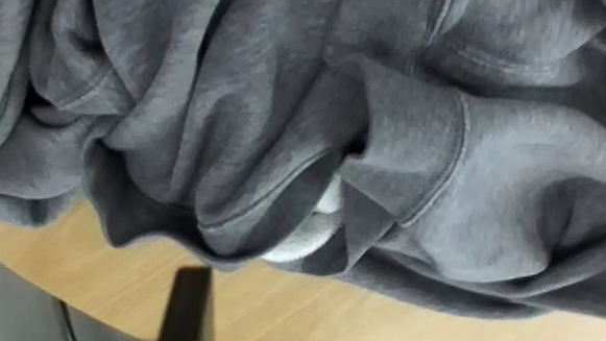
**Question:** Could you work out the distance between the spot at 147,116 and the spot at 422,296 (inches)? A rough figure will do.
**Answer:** ~9 inches

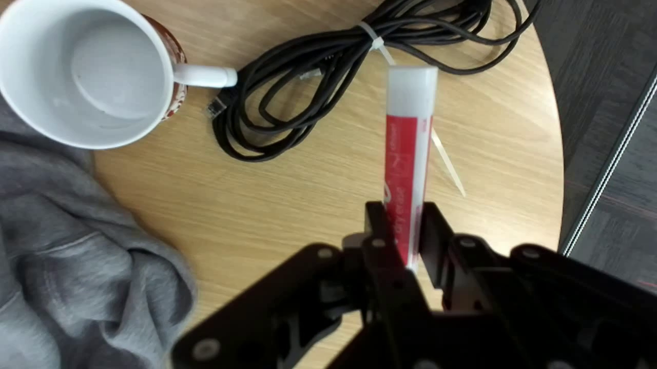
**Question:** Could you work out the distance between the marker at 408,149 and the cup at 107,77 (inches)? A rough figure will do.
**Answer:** ~10 inches

